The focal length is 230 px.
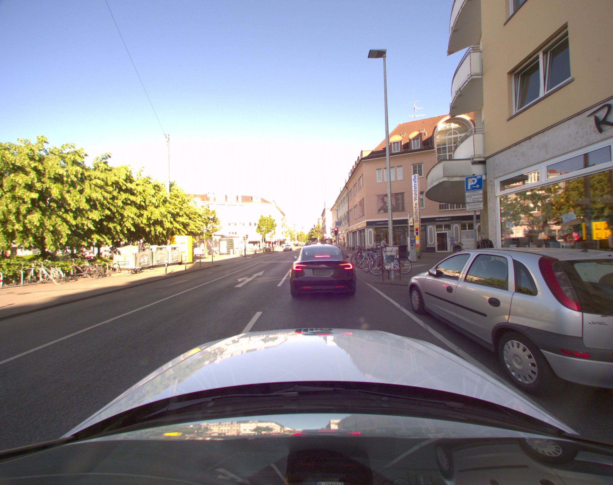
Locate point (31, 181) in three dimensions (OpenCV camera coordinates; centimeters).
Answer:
(-1173, -245, 962)

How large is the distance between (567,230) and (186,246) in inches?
872

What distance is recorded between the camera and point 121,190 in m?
14.7

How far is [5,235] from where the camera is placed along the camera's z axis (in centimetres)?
952

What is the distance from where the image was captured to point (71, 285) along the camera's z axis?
32.8 feet

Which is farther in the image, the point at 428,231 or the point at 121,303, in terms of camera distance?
the point at 428,231

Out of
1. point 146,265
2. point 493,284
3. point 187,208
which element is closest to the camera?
point 493,284

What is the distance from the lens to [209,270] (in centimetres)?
1565

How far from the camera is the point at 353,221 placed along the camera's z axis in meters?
35.8

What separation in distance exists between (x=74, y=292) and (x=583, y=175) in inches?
632

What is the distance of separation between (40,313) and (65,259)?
8.86 meters

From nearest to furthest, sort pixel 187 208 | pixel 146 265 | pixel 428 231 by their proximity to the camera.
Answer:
pixel 146 265, pixel 187 208, pixel 428 231

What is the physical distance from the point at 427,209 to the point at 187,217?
79.2ft

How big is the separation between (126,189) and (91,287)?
783 centimetres

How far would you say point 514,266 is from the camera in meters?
2.57

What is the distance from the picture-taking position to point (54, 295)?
7917 mm

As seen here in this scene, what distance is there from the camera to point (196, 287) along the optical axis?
848cm

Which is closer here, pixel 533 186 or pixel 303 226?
pixel 533 186

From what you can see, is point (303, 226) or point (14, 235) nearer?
point (14, 235)

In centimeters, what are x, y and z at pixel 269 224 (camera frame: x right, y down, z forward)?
(-808, -316, 4485)

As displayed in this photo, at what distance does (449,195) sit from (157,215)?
61.2ft

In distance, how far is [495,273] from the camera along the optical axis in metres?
2.92

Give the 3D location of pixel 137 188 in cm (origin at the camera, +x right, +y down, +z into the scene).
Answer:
(-1146, -342, 1516)
